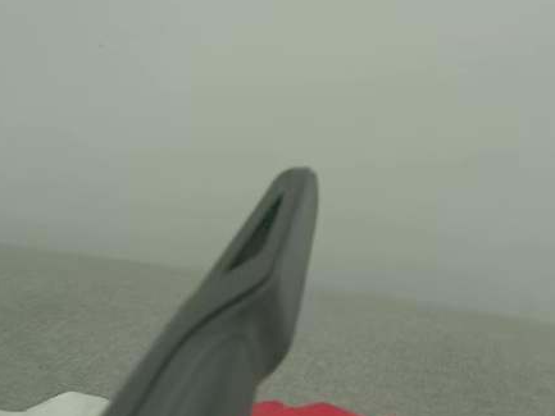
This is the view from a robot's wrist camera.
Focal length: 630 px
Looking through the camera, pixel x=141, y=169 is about 78.6 cm away.
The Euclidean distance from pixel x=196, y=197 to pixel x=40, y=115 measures 21.1 cm.
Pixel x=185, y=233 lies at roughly 79.4 cm from the camera.
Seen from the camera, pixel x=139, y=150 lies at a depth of 77.8 cm.
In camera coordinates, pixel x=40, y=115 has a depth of 81.3 cm.
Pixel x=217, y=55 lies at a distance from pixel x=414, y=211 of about 27.5 cm.
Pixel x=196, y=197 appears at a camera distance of 77.1 cm.
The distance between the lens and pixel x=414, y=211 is 67.7 cm.
